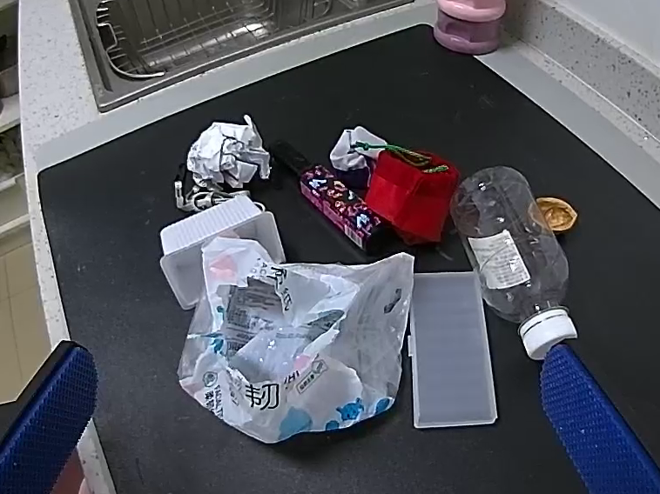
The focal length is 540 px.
Is the red pouch sitting left or right of the plastic bag at (288, 346) in the photo? right
Would the plastic bag at (288, 346) turn out narrow enough for fingers spreading to 5.7 cm? Reply YES or NO. NO
relative to the plastic bag at (288, 346), is the red pouch down or up in the photo up
